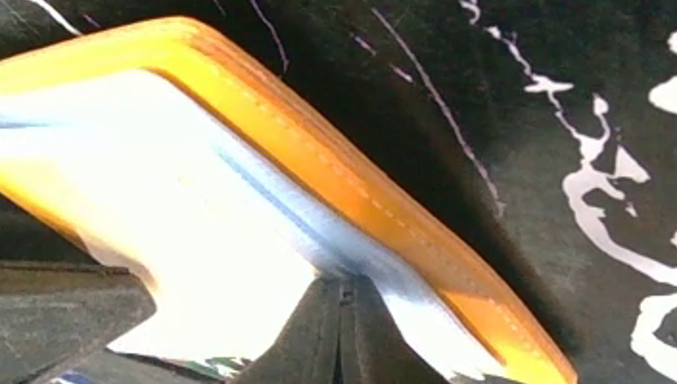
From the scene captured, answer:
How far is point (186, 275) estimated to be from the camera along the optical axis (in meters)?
0.160

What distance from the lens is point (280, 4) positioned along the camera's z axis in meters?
0.101

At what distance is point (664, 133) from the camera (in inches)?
3.65

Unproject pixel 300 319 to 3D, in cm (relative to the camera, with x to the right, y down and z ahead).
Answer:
(-0.5, 1.8, 11.7)

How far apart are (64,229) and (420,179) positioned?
0.076 metres

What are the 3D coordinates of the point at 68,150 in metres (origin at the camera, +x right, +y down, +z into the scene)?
(-0.043, -0.007, 0.132)

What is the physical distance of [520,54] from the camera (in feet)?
0.300

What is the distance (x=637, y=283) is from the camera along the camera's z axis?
0.402ft

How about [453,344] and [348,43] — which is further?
[453,344]

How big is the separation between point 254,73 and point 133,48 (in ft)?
0.053

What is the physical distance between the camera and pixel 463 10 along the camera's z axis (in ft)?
0.292

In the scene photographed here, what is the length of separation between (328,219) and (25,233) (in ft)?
0.227

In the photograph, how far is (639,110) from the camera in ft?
0.299

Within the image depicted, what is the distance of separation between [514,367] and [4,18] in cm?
10.5

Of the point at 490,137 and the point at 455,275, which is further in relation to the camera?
the point at 455,275

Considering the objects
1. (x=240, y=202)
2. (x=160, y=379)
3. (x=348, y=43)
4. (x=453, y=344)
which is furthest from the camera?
(x=160, y=379)

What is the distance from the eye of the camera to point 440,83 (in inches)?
3.99

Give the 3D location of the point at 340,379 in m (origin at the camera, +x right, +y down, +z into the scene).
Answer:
(0.000, 0.022, 0.099)

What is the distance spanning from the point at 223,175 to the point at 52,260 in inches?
2.38

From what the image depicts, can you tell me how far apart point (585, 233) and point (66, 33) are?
8.3 cm

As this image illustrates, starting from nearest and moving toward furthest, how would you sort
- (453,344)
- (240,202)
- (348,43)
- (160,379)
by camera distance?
(348,43) < (240,202) < (453,344) < (160,379)

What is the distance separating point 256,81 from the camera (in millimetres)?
106

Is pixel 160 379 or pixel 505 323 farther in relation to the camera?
pixel 160 379
